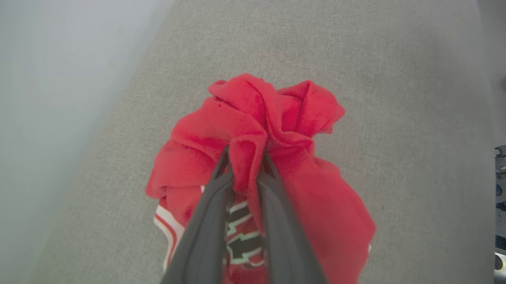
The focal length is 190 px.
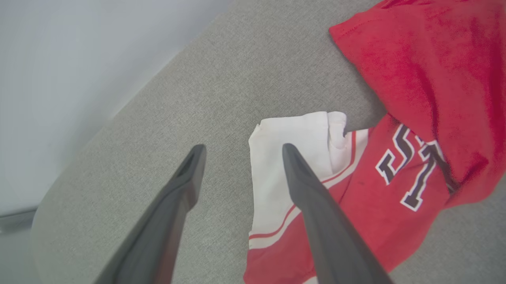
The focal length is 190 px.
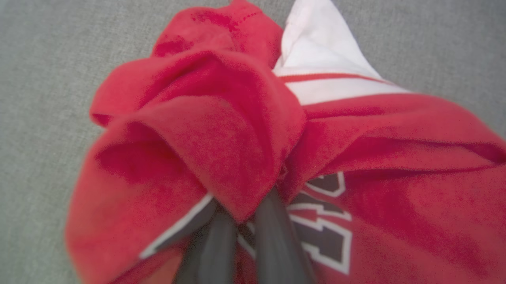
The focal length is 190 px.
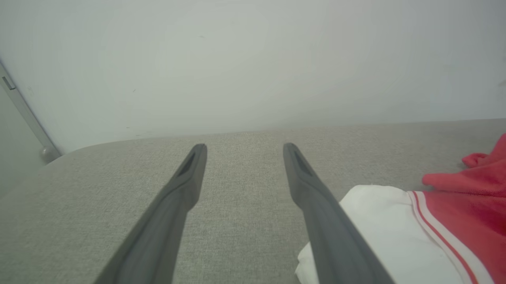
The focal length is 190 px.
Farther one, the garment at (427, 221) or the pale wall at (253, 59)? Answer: The pale wall
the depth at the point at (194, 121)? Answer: 56.6 cm
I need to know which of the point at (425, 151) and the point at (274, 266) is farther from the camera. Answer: The point at (425, 151)
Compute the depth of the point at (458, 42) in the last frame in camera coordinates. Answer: 47.2 cm
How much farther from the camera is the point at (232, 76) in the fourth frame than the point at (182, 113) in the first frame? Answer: 24.9 cm
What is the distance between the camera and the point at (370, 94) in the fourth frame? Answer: 53.7 cm
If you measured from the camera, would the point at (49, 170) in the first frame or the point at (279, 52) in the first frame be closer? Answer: The point at (279, 52) in the first frame
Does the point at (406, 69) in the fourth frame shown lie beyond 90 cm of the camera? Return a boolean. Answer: False
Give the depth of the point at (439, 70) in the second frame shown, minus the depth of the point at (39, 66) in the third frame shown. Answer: 4.5 cm
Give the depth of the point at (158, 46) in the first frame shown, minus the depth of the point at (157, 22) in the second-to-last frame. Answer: 19.7 cm
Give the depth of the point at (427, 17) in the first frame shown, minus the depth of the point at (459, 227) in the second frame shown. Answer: 8.8 cm
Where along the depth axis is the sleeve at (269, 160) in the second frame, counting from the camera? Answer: 22.0 cm
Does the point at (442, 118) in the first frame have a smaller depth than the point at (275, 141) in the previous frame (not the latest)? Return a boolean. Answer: False
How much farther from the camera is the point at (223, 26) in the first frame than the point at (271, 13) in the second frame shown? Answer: 4.4 cm
